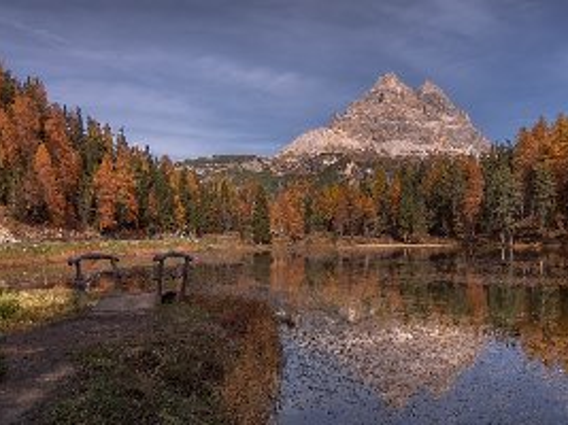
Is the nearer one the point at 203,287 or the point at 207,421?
the point at 207,421

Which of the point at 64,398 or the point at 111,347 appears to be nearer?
the point at 64,398

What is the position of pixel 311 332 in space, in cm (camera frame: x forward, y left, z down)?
(3314, -119, 506)

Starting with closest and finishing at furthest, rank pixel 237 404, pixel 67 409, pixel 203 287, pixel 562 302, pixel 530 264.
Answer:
pixel 67 409 → pixel 237 404 → pixel 562 302 → pixel 203 287 → pixel 530 264

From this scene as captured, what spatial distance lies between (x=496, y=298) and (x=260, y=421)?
27869 millimetres

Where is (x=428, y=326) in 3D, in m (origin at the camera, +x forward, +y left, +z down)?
(33.41, -6.21, 4.87)

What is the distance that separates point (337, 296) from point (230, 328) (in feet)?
63.3

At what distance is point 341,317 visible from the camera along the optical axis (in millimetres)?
37621

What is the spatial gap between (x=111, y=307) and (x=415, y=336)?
44.5 ft

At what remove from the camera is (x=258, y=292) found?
51.8 meters

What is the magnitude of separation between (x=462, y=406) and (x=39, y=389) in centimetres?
998

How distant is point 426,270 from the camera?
6869 cm

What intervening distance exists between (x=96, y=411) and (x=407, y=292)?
1408 inches

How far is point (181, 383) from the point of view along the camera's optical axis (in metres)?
19.1

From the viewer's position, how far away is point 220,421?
1620 cm

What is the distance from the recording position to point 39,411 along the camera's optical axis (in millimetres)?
15538

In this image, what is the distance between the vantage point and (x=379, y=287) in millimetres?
52960

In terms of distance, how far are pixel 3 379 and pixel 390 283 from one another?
39682mm

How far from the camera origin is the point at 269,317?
35.7m

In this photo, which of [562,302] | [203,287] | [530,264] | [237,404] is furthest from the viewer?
[530,264]

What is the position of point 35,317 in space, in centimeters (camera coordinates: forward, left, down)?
(3191, 984, 418)

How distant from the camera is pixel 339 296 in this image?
48.1m

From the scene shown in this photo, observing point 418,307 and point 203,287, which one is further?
point 203,287
